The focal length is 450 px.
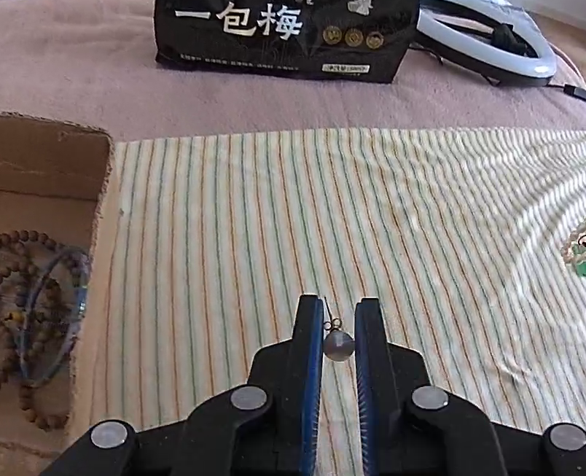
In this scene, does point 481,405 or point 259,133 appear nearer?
point 481,405

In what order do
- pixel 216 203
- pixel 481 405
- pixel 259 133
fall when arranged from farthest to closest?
pixel 259 133 → pixel 216 203 → pixel 481 405

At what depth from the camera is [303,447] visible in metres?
0.07

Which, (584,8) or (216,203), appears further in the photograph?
(584,8)

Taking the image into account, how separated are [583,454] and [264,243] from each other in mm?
238

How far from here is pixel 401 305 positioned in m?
0.27

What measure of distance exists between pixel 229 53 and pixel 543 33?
173.5 cm

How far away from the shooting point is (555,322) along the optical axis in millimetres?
280

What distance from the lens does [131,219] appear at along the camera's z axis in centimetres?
27.8

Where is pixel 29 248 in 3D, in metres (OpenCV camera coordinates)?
(-0.160, 0.009, 0.239)

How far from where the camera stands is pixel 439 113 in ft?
1.35

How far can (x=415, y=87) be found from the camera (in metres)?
0.43

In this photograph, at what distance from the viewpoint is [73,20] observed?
0.41 meters

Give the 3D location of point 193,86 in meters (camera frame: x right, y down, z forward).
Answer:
(-0.088, -0.130, 0.370)

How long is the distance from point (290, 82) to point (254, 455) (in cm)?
37.4

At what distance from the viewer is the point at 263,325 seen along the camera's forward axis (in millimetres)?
251

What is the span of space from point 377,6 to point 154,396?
35.6 centimetres
